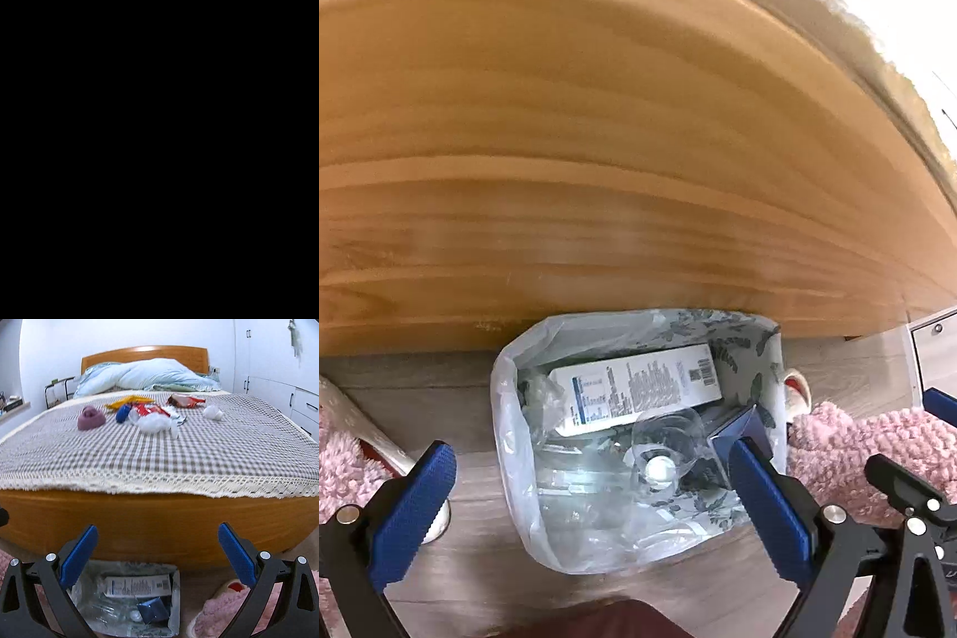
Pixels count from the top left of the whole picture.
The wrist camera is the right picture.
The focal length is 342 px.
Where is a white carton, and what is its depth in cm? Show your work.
Position in the image: (634, 388)
Edge pixels: (626, 357), (638, 419)
Span in the image = √((638 - 626)² + (419 - 357)²) = 63 px
Actual span ≈ 6.6 cm
Depth = focal length × actual span / span in the image = 342 × 6.6 / 63 = 35.8 cm
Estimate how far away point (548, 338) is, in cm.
25.1
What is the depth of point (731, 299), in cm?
26.5
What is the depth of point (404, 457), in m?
0.330
